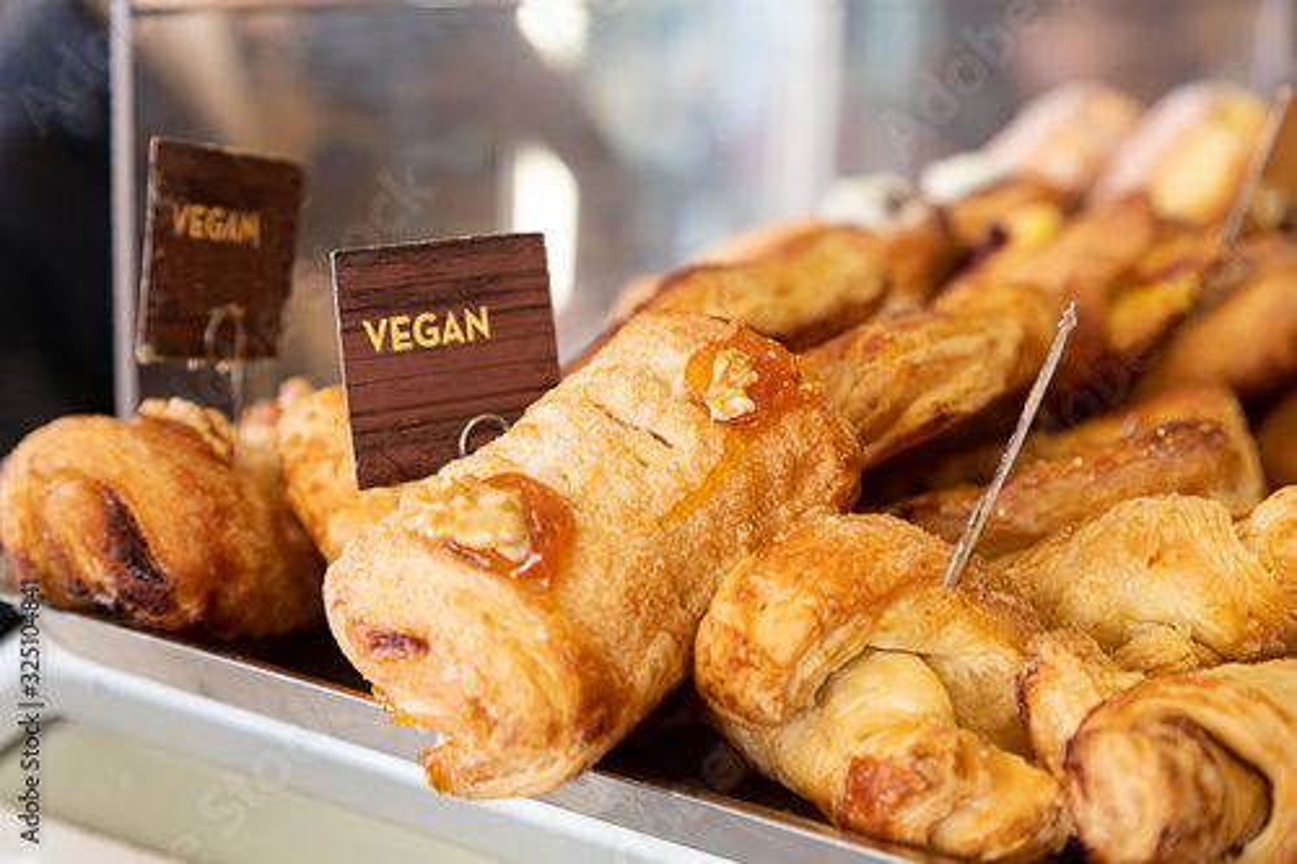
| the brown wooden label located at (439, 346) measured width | 58 mm |
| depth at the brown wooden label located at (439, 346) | 429 mm |
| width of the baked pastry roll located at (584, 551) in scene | 63 mm |
